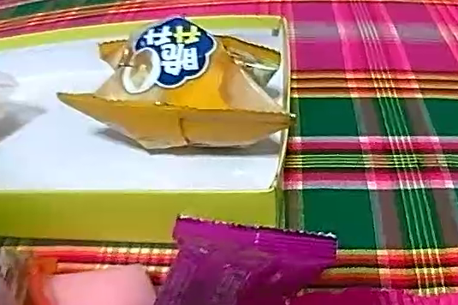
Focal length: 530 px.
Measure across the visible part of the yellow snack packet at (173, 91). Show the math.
True span ~ 5.9 cm
Edges: (171, 18), (175, 146)
Span in the image = sqrt((175 - 171)**2 + (146 - 18)**2) = 128 px
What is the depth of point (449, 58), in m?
0.301
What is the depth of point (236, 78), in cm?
21.2
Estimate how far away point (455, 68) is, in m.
0.292
